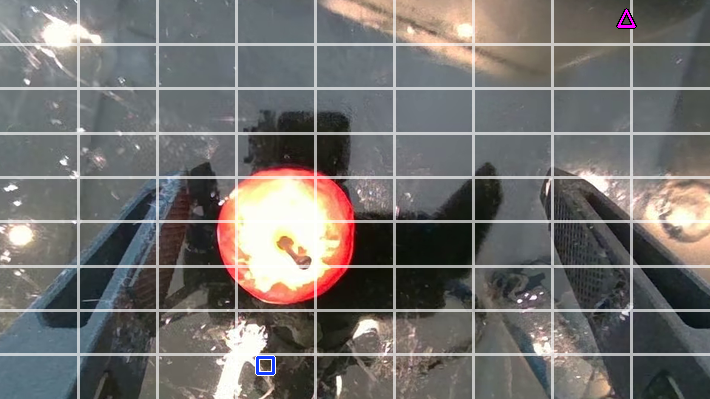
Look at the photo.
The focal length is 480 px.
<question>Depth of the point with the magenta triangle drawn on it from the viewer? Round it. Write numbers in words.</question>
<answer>fifteen centimetres</answer>
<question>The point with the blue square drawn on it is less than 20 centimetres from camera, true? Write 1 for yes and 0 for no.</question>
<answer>1</answer>
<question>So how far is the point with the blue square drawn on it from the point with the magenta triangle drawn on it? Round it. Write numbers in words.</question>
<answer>fifteen centimetres</answer>
